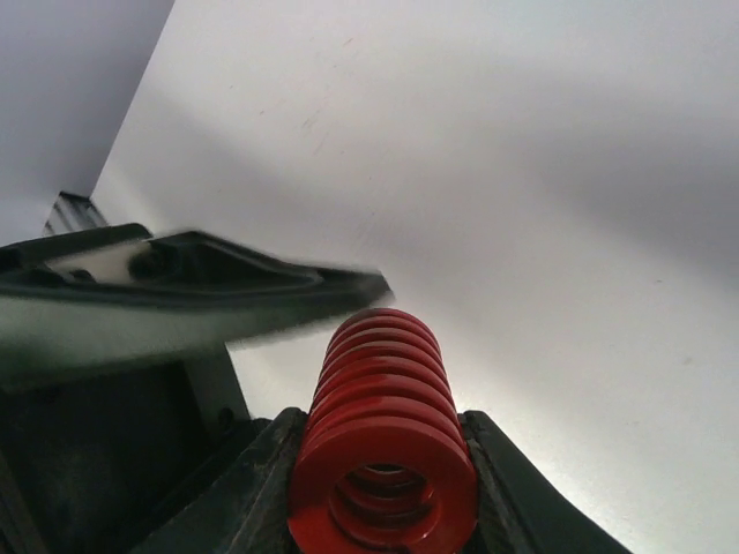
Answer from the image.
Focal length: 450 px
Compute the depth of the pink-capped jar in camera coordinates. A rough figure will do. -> Not in frame.
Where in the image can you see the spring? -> (382, 455)
